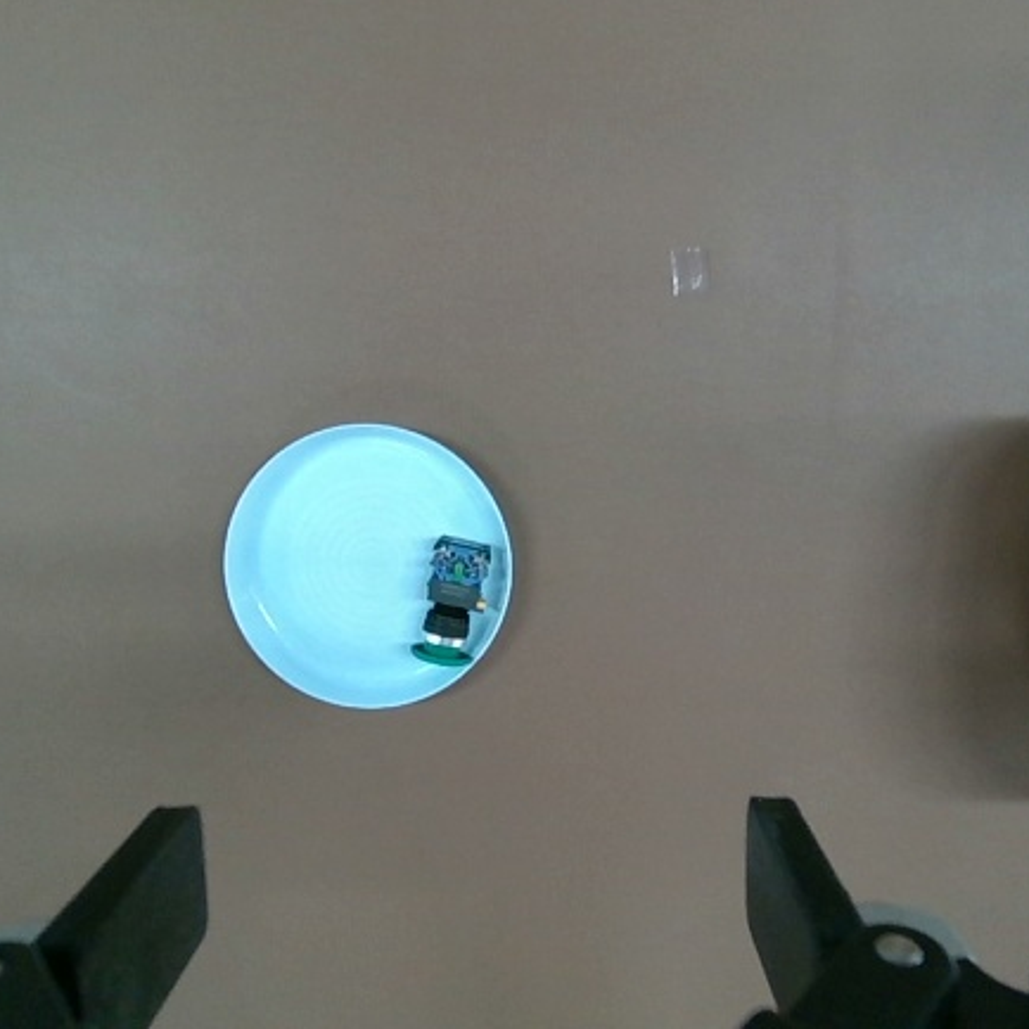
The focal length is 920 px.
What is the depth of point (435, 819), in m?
0.613
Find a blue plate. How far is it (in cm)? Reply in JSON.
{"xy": [318, 579], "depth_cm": 59.7}
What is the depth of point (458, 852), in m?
0.615
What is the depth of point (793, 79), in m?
0.569
